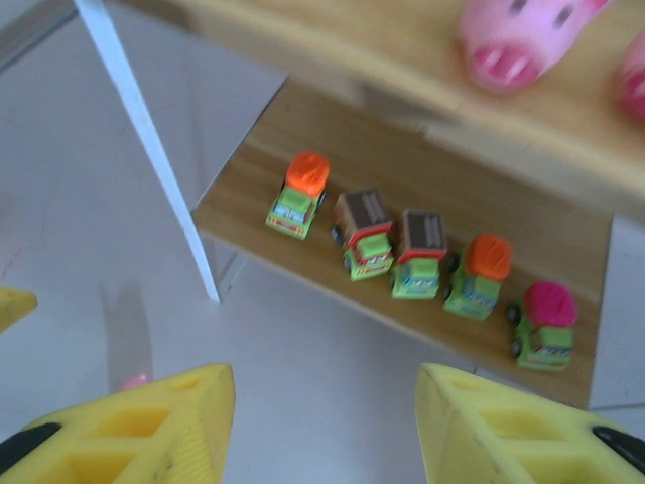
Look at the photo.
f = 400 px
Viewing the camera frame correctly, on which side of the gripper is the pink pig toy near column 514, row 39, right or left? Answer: right
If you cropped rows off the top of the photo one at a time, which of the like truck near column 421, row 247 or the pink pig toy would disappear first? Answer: the pink pig toy
